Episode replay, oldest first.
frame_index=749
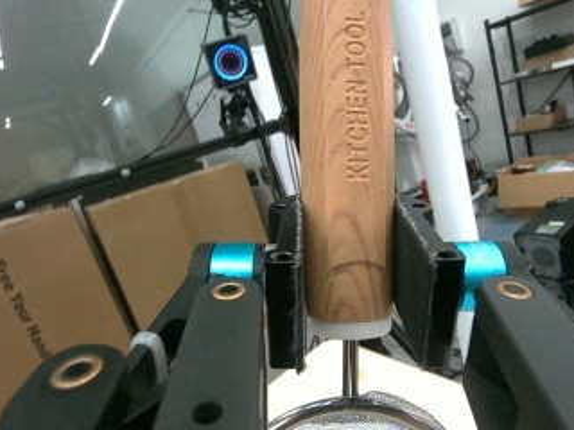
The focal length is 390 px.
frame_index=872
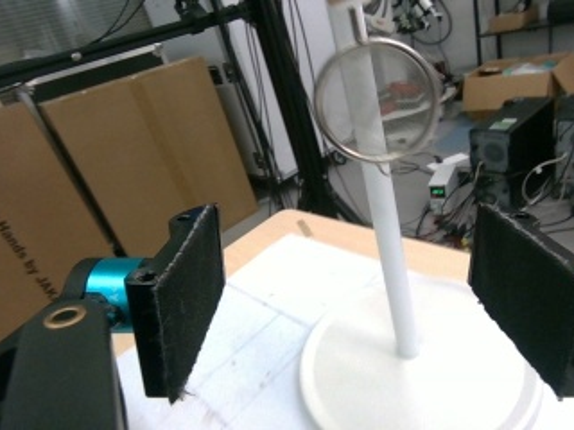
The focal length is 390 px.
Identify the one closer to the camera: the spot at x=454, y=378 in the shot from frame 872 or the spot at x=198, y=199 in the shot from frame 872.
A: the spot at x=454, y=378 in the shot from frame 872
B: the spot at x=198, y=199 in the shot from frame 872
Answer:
A
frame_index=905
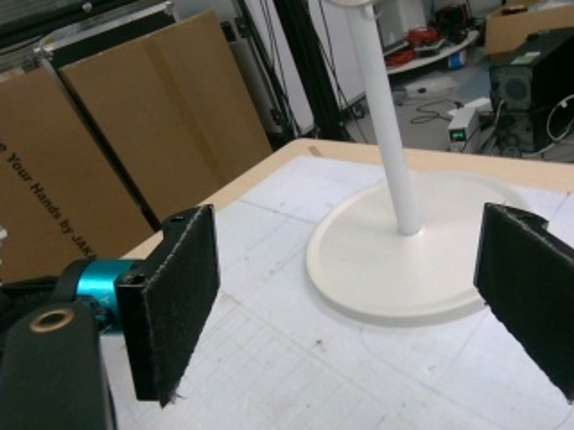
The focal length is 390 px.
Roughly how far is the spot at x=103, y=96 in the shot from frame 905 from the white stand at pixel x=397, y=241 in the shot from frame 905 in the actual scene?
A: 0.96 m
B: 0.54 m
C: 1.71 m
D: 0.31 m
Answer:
C
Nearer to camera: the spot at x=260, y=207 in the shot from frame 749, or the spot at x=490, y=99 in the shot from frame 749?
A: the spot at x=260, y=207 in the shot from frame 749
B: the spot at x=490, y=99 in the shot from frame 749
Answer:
A
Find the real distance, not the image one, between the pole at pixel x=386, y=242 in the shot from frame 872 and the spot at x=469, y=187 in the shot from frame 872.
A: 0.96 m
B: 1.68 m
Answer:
B
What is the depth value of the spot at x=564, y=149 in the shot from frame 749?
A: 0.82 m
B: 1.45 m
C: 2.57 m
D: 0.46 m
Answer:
C
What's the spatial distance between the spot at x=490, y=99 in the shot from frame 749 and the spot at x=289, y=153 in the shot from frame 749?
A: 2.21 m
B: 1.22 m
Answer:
A
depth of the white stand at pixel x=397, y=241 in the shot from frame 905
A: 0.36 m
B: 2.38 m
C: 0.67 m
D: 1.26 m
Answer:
A
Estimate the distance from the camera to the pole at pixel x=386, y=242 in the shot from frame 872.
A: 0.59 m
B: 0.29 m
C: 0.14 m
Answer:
B
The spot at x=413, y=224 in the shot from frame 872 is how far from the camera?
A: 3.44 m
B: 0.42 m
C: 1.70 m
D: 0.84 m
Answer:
C
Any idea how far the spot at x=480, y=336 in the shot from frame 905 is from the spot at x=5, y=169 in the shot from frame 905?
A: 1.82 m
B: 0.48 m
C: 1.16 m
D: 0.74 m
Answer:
A
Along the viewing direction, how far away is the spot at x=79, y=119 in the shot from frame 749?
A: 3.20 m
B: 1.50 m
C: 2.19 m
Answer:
C
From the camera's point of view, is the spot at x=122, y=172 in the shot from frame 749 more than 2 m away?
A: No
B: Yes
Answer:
A
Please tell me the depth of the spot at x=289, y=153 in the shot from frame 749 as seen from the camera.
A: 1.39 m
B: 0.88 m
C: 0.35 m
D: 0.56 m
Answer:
A
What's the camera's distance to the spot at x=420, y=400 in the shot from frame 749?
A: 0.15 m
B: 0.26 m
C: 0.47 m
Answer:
C
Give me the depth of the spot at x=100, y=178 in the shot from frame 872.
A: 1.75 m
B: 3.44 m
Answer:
A
